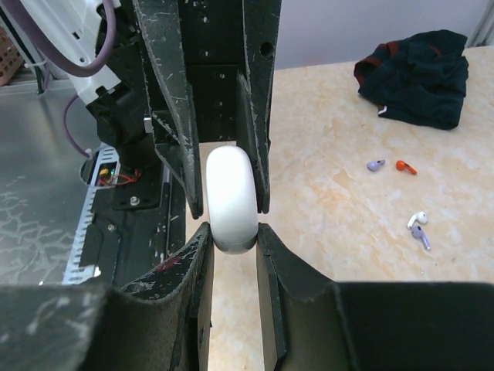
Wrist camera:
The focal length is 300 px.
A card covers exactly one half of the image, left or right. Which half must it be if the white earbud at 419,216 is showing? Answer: left
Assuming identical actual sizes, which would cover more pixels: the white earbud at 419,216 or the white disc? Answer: the white disc
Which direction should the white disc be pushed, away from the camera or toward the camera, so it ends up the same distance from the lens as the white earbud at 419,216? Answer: away from the camera
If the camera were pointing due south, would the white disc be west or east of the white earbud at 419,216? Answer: east
